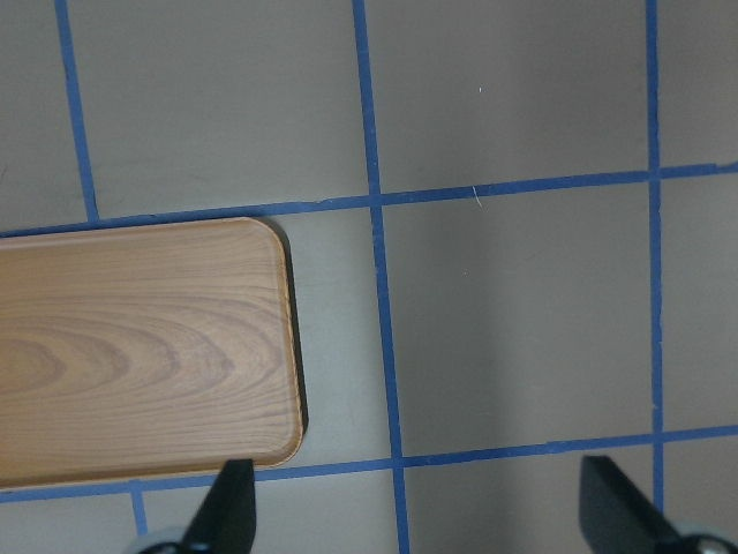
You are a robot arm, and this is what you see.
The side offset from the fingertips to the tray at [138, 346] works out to 22.0 cm left.
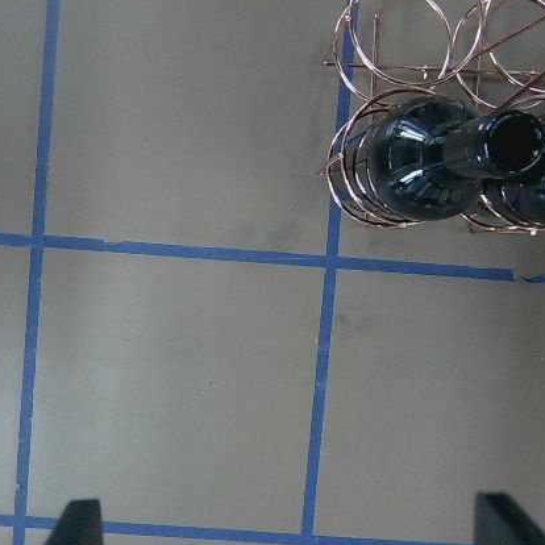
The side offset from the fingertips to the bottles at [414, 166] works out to 8.2 cm right.
